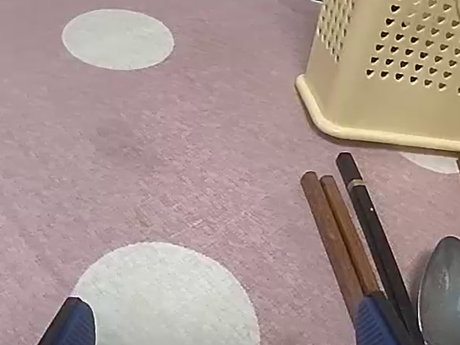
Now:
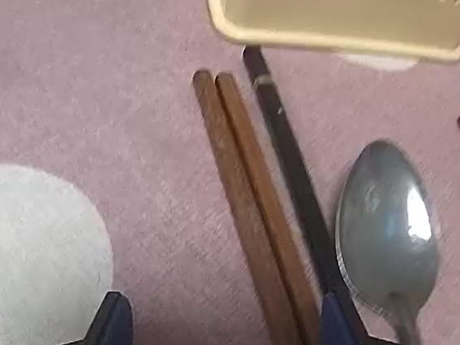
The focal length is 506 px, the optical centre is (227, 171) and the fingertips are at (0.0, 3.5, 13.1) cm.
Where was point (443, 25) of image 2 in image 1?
out of view
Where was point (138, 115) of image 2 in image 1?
[263, 207]
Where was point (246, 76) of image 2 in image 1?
[342, 180]
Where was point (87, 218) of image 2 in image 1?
[234, 290]
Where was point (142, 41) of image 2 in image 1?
[256, 141]
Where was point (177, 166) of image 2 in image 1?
[299, 251]
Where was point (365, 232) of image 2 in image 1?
[438, 306]
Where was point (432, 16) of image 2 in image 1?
out of view
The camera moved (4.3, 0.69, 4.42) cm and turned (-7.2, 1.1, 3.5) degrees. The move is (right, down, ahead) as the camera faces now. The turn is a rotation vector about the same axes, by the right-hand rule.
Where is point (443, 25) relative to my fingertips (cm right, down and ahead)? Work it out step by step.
Match in image 1: out of view, so can't triangulate
Depth ≈ 22.4 cm
Right of the camera ≈ 10.6 cm
Down from the camera ≈ -7.2 cm
Offset = (right, down, depth) - fingertips = (10.6, -7.2, 22.4) - (0.0, 3.5, 13.1) = (10.6, -10.7, 9.3) cm
Between the fingers? no
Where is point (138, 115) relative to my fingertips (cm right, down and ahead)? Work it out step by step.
Match in image 1: (263, 207)
Lens distortion: small
Without the rotation = (263, 207) rotated by (7.2, -1.1, -3.5) degrees = (253, 141)
Parallax in x = 253 - 138 = 115 px
Pixels from centre = 253 - 227 = 26 px
Depth = (focal length · move right - pixels from centre · move ahead) / parallax = (506 · 4.3 - 26 · 4.42) / 115 = (2175.8 - 114.92) / 115 = 2060.88 / 115 = 17.9 cm
Right of the camera = (x - centre x) · depth / focal length = (138 - 227) · 17.9 / 506 = -3.1 cm
Down from the camera = (y - centre y) · depth / focal length = (115 - 171) · 17.9 / 506 = -2.0 cm
Offset = (right, down, depth) - fingertips = (-3.1, -2.0, 17.9) - (0.0, 3.5, 13.1) = (-3.1, -5.5, 4.8) cm
Between the fingers? no
